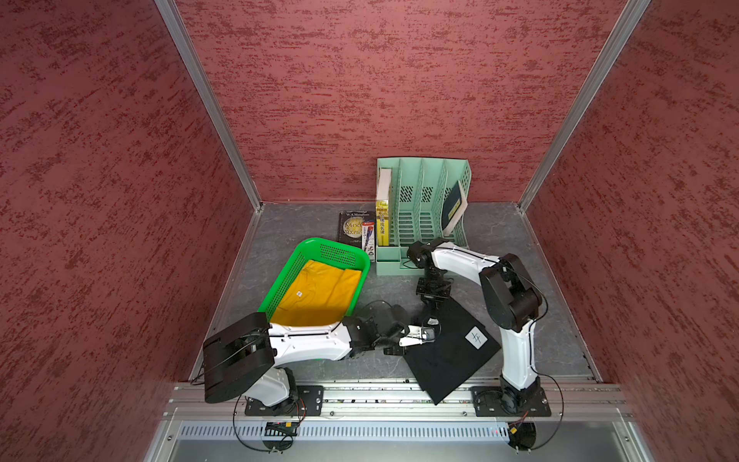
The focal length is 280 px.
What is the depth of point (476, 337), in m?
0.849
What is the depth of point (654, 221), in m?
0.685
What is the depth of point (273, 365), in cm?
42.8
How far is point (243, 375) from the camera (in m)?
0.417
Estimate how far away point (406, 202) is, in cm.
117.6
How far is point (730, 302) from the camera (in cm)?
53.6
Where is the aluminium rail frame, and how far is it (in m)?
(386, 421), 0.745 m
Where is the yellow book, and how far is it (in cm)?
(382, 199), 86.4 cm
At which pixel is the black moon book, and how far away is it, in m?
(350, 221), 1.140 m
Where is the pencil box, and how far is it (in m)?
(368, 228), 1.093 m
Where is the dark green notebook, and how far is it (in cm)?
(455, 204), 102.7 cm
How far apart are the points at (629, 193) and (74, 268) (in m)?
1.272
